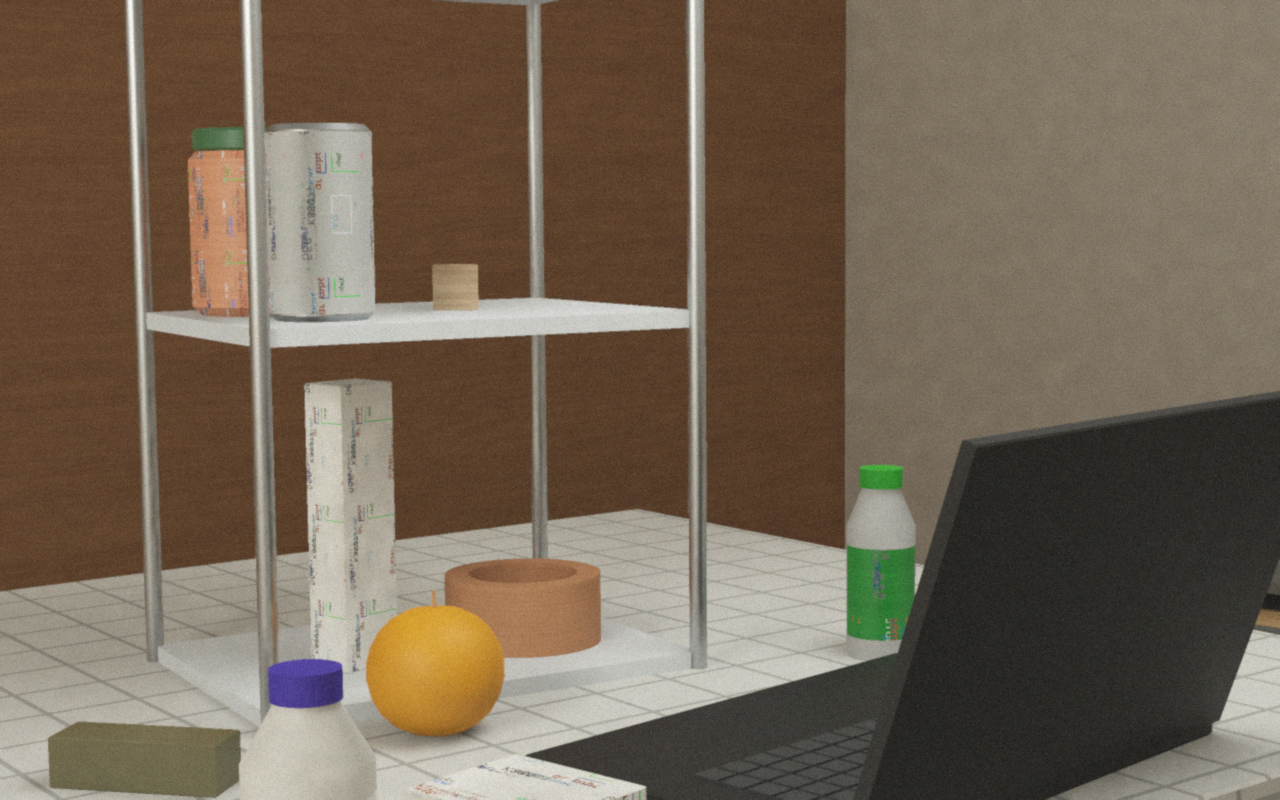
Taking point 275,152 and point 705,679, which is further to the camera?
point 705,679

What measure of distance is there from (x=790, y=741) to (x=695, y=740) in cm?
5.4

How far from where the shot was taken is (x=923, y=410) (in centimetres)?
525.4

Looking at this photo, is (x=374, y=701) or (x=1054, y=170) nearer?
(x=374, y=701)

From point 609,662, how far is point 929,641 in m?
0.448

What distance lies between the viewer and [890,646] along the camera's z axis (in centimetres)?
132.7

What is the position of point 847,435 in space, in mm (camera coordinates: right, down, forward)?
(585, 100, 5451)

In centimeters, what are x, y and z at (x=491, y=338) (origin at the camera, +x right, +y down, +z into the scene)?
(-34.7, -14.4, 451.6)

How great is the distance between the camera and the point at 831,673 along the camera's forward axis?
124.8 centimetres

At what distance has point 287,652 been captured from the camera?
132.3 centimetres

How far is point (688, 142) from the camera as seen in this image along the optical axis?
1278 millimetres

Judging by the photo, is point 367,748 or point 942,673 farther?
point 942,673

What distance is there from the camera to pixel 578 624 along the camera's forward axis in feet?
4.317

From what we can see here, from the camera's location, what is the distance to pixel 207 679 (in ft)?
4.121

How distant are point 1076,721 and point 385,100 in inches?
135.55

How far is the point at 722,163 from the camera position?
16.500ft

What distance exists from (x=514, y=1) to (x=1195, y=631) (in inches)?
27.05
